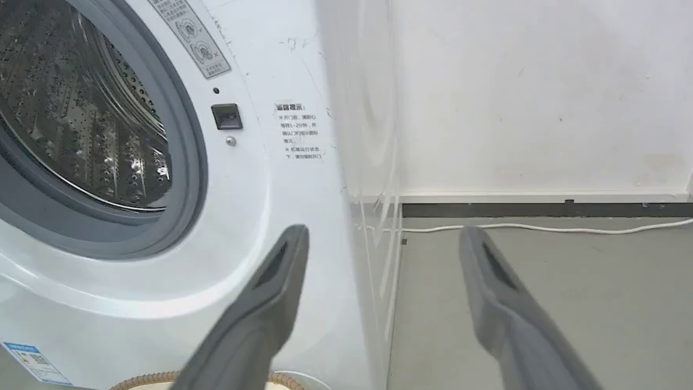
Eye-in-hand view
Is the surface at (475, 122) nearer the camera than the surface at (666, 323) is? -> No.
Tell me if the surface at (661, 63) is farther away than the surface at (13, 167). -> Yes.
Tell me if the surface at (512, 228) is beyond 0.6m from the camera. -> Yes.
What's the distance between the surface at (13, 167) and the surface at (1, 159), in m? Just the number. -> 0.016
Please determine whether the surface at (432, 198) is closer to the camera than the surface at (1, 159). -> No.
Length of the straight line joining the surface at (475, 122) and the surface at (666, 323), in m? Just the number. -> 0.516
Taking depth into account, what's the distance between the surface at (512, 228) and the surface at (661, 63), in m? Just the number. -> 0.433
